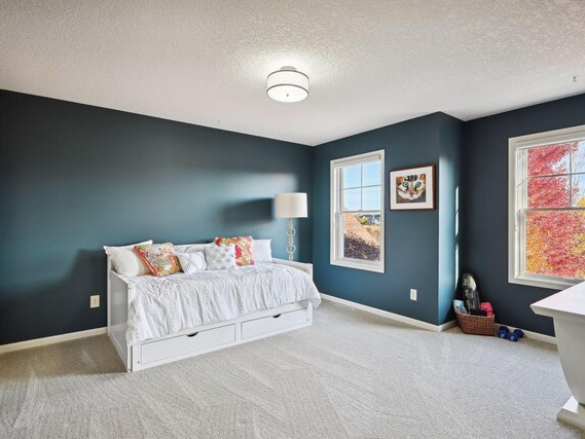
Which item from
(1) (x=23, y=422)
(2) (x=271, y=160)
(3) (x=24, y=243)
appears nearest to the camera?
(1) (x=23, y=422)

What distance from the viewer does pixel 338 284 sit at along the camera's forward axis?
4.75 metres

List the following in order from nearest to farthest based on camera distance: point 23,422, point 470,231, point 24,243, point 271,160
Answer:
point 23,422
point 24,243
point 470,231
point 271,160

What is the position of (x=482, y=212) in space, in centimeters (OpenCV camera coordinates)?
(217, -8, 372)

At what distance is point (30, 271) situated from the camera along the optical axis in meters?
3.11

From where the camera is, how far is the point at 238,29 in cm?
202

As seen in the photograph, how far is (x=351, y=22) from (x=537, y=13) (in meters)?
1.04

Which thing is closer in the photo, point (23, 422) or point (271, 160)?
point (23, 422)

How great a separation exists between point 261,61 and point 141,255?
222 cm

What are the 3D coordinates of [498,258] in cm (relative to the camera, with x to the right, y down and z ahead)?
(227, 43, 358)

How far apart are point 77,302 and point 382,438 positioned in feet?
10.2

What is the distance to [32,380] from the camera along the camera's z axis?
2443mm

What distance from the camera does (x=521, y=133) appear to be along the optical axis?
3.40 m

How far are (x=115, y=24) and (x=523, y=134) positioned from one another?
376cm

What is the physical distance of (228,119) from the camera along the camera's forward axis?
3.86 meters

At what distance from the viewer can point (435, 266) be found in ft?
11.7

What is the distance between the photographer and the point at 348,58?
2.35m

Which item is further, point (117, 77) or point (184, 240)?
point (184, 240)

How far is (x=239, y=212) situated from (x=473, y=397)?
10.7ft

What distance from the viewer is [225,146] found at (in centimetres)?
433

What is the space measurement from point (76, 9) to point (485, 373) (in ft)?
12.2

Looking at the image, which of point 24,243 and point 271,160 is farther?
point 271,160

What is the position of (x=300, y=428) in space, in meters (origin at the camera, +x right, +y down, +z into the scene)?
(0.05, 1.22, 1.91)
